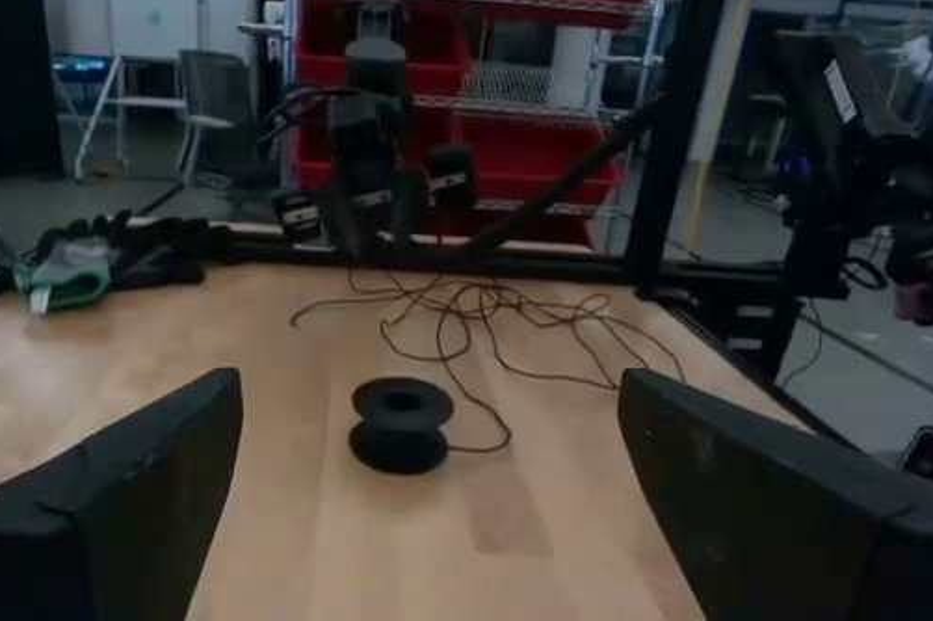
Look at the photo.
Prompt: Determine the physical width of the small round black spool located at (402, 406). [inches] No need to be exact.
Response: 2 inches

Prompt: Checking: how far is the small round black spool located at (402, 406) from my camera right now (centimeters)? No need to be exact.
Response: 41 centimeters

